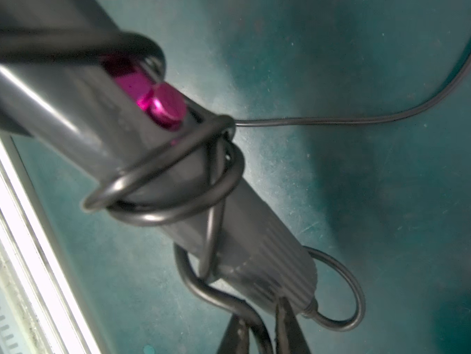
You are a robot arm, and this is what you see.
Depth reading at pixel (80, 161) (mm)? -> ~66 mm.
Estimate the distance between the camera and pixel (324, 292). Measure in mm. -> ~177 mm.
Depth ordering question: pixel (216, 62) in front of pixel (431, 136) relative to the camera? -> No.
How far is pixel (410, 174) from where the picture was taken (mm)? -> ~150 mm.
Which is further into the scene, pixel (463, 308) or pixel (127, 349)? -> Pixel (127, 349).
Compute the norm of the vector from pixel (431, 136) to pixel (80, 161). Measure in mm. -> ~189 mm.
